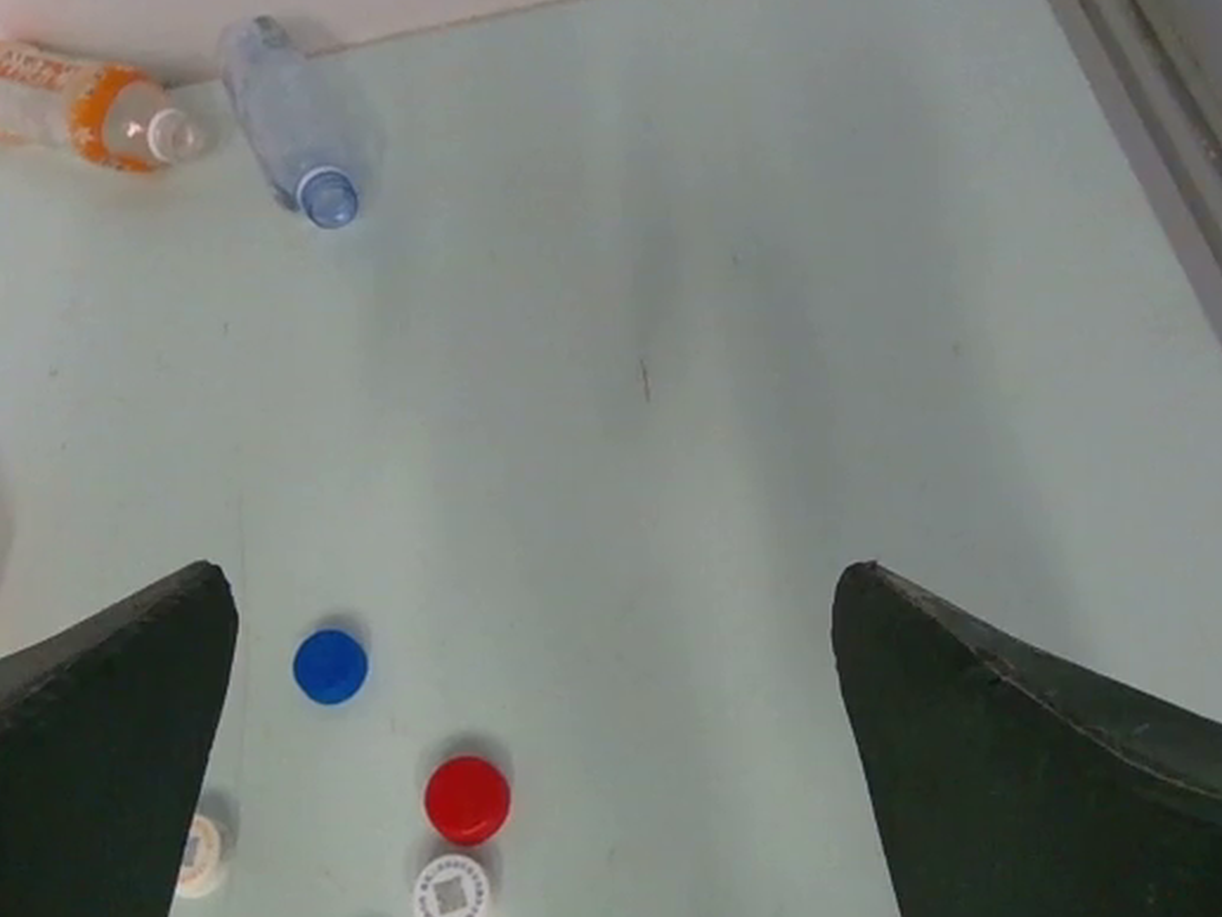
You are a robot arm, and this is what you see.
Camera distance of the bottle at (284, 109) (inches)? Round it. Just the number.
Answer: 23
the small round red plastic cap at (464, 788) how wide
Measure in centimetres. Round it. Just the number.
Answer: 3
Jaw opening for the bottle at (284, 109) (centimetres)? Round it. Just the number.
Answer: 5
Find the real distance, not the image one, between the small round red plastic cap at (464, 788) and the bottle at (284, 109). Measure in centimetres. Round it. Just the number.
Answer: 40
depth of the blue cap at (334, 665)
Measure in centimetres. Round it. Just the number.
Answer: 43
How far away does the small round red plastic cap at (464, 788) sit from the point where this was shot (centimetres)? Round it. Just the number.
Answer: 39
